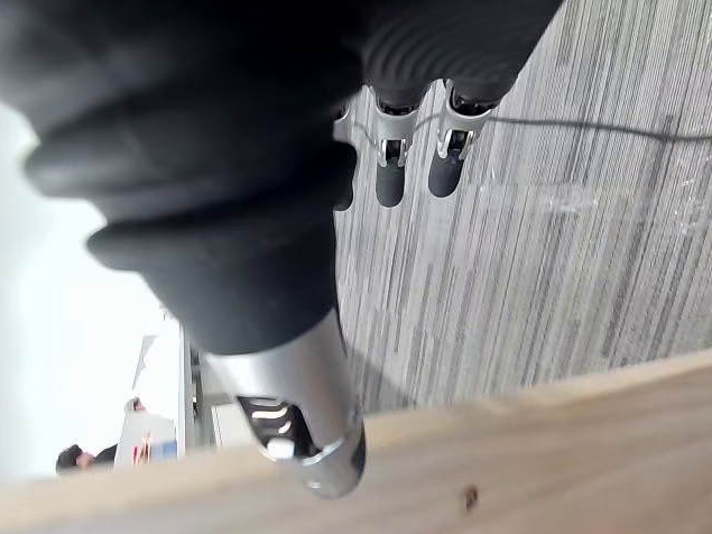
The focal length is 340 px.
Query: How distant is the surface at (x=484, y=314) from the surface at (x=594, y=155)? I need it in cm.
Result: about 41 cm
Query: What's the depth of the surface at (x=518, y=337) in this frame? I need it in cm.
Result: about 78 cm
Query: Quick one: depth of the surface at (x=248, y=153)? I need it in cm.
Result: about 5 cm
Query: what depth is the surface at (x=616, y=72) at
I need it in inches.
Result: about 25 in
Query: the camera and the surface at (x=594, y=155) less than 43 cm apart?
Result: no
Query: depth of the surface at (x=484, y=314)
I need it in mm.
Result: about 863 mm
